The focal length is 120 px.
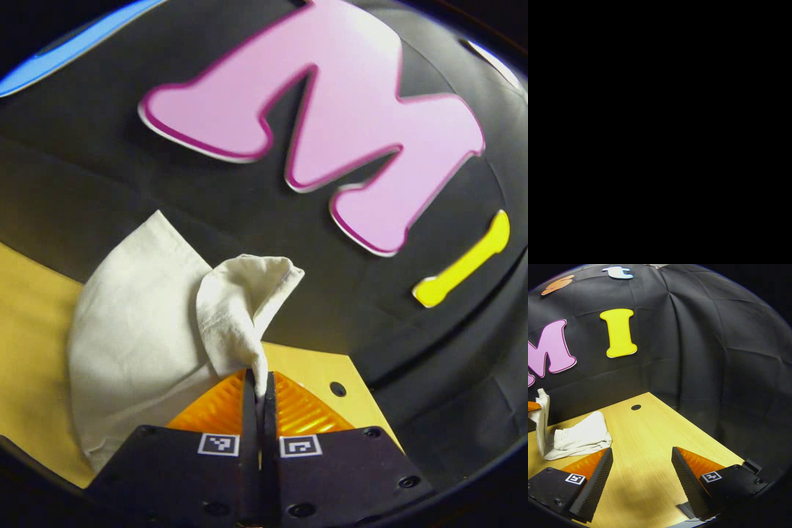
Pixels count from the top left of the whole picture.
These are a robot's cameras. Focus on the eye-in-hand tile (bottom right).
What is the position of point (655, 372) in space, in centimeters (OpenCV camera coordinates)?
(-2.7, -17.2, 75.3)

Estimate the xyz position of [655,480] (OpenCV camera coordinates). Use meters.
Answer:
(0.000, 0.258, 0.241)

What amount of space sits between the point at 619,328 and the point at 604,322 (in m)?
0.089

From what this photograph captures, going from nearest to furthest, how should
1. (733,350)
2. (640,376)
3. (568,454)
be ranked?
(568,454), (733,350), (640,376)

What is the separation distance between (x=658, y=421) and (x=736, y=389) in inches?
20.31

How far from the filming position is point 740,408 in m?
0.627

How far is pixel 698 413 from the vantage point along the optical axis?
85.1 centimetres

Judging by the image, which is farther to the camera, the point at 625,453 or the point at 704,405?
the point at 704,405

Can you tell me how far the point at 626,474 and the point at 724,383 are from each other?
722 mm

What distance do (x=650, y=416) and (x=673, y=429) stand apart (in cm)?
15.1

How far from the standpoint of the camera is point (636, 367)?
67.5cm

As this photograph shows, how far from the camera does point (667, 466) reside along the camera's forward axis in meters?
0.285

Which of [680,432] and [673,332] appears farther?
[673,332]

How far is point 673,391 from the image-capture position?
0.858m

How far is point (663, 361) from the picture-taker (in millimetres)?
727

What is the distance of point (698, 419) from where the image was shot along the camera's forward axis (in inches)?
34.50

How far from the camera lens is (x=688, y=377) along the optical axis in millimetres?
771
